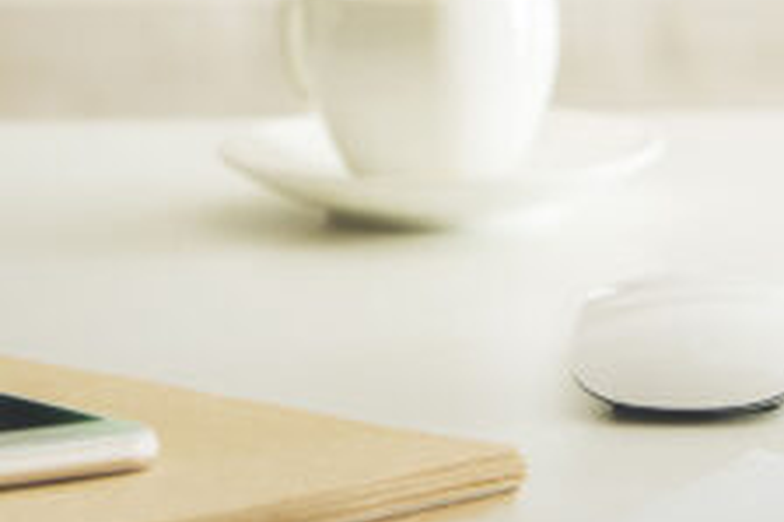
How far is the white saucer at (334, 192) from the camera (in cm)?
175.2
